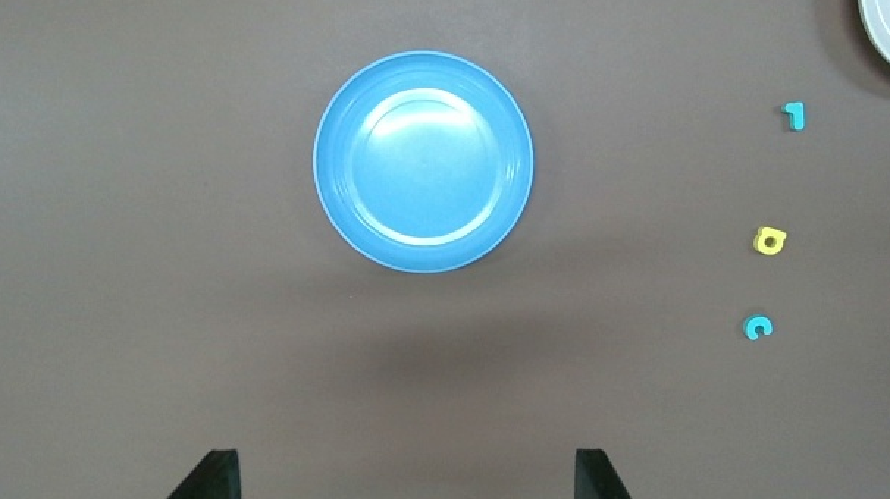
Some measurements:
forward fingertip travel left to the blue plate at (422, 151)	0.375 metres
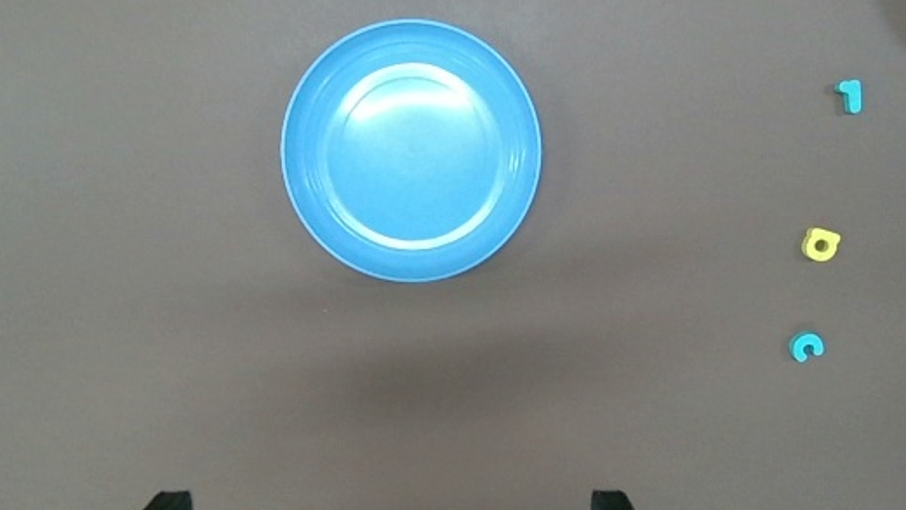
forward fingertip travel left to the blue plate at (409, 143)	0.376 metres
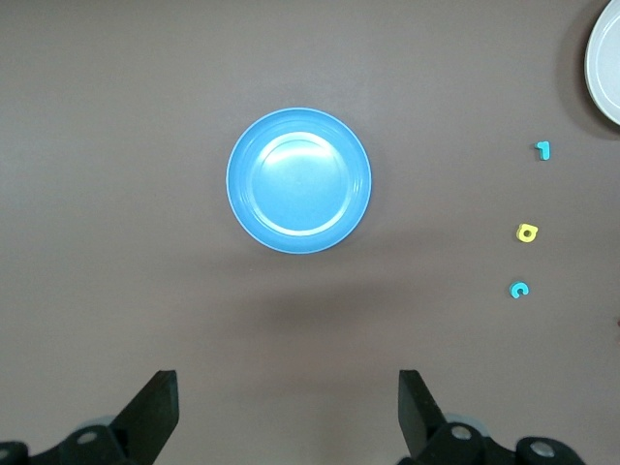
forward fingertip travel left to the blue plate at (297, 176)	0.376 metres
